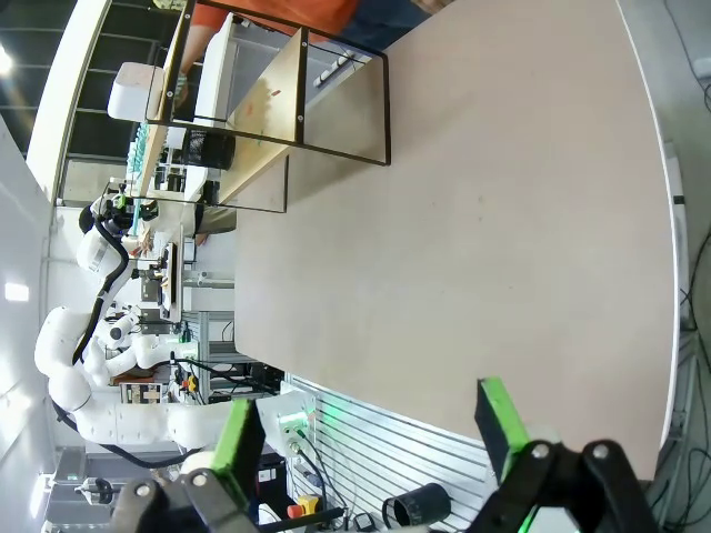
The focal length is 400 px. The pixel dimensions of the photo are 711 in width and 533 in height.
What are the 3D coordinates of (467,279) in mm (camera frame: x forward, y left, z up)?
(468, -133, -7)

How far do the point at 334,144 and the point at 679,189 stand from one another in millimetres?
1026

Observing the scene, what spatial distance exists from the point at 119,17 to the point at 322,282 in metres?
6.668

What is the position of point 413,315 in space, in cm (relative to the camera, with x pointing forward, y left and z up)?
(54.6, -8.0, -5.9)

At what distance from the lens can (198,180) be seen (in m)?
1.948

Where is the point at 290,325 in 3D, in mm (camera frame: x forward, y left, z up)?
(886, 148, -118)

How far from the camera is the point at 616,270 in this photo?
312 mm

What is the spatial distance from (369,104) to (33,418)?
18.422 feet

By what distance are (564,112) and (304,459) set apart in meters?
1.046

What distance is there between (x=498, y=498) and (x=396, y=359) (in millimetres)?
490

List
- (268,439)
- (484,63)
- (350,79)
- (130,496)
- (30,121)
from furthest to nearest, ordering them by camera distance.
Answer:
(30,121), (268,439), (350,79), (484,63), (130,496)

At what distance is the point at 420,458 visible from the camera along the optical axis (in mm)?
715

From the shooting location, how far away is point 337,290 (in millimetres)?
722

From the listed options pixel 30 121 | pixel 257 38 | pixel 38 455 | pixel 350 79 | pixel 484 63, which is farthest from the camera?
pixel 30 121

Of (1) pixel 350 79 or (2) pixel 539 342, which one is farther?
(1) pixel 350 79

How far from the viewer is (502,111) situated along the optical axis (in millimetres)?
423

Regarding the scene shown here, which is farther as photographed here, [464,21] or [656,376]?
[464,21]

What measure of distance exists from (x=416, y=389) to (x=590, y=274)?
291mm

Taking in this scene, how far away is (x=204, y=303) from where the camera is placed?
3498 millimetres

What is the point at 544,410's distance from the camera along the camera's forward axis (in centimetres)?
36.6

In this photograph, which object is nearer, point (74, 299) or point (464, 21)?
point (464, 21)

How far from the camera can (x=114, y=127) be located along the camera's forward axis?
5.011m

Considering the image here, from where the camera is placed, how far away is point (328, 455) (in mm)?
1002
